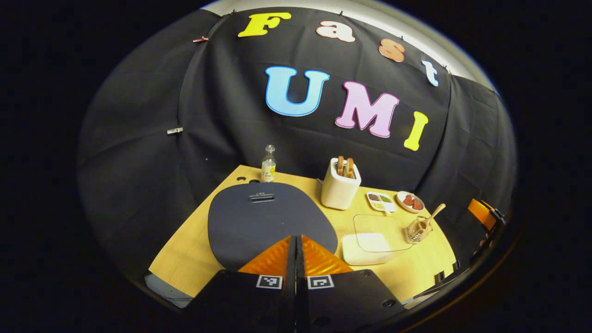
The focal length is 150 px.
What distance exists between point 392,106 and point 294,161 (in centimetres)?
69.0

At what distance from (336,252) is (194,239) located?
0.431 meters

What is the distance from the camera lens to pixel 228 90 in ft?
2.023

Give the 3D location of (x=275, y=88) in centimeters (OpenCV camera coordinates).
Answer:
(-10.8, -46.6, 64.5)

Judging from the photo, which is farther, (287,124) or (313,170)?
(313,170)

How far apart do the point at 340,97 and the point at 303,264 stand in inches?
31.29

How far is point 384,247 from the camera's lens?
376mm

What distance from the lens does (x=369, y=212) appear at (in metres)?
0.585

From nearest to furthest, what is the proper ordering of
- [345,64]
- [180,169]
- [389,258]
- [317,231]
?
[317,231] → [389,258] → [345,64] → [180,169]

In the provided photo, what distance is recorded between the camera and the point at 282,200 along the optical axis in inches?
11.82

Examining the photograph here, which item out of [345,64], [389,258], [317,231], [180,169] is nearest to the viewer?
[317,231]

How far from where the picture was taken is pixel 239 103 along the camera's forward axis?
65.8 centimetres

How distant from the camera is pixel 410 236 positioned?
0.407 m

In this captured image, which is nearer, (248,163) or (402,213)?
(402,213)

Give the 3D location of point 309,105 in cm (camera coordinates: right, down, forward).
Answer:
(6.1, -36.6, 68.6)

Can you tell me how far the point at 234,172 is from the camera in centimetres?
71.8

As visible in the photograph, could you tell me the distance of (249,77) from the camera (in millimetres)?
614

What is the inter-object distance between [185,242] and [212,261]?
0.353 feet

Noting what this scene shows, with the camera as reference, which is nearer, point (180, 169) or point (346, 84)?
point (346, 84)

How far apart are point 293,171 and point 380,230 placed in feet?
1.859

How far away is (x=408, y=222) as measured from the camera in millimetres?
523

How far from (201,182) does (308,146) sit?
2.354ft

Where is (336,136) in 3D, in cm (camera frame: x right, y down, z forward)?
(20.9, -20.1, 75.7)
